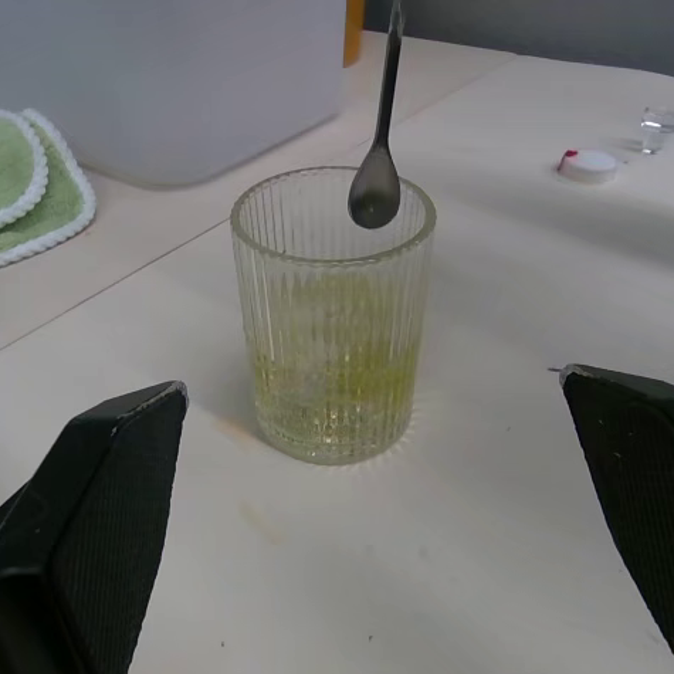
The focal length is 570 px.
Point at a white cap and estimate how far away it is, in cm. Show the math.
Pixel: (589, 166)
Edge pixels: (561, 162), (616, 170)
Size in the image = √((616 − 561)² + (170 − 162)²) = 56 px
Actual size ≈ 3.8 cm
Distance = focal length × actual size ÷ size in the image = 570 × 3.8 ÷ 56 = 38.7 cm
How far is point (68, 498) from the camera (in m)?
0.063
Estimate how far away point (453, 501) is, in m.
0.206
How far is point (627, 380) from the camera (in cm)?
8.5
